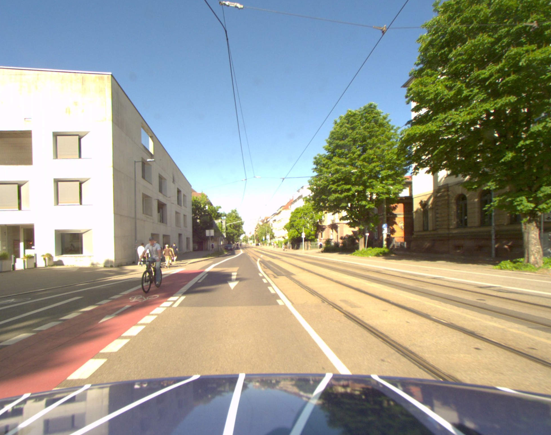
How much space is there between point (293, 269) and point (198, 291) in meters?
7.54

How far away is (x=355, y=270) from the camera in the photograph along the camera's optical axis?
14.1m

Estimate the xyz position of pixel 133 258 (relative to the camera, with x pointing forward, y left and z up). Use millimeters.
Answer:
(19522, 11776, -3306)

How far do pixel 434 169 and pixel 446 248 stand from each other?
10434 mm

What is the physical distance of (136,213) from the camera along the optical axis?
2001 cm

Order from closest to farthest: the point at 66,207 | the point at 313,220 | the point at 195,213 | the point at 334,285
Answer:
1. the point at 334,285
2. the point at 66,207
3. the point at 195,213
4. the point at 313,220

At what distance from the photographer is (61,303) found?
679 cm

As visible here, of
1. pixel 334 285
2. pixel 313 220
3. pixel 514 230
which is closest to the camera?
pixel 334 285

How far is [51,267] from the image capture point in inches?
605

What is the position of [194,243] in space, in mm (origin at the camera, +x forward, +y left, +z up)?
(50802, 16816, -5224)

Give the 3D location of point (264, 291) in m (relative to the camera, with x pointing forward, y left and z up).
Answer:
(8.29, 0.42, -2.45)

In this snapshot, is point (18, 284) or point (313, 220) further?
point (313, 220)

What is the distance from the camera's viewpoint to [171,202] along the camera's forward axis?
3221 cm

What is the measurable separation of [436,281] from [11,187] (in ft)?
84.9

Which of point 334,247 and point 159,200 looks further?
point 334,247

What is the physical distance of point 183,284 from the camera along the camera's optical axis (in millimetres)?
10247

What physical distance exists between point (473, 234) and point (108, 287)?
2655 cm

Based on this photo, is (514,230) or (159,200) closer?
(514,230)

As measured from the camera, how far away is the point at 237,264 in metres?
19.6

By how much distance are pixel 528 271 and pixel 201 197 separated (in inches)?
1884

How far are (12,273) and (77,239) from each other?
8.06m

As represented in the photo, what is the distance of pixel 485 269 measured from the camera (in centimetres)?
1463

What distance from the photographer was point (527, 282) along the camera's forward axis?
10362 mm
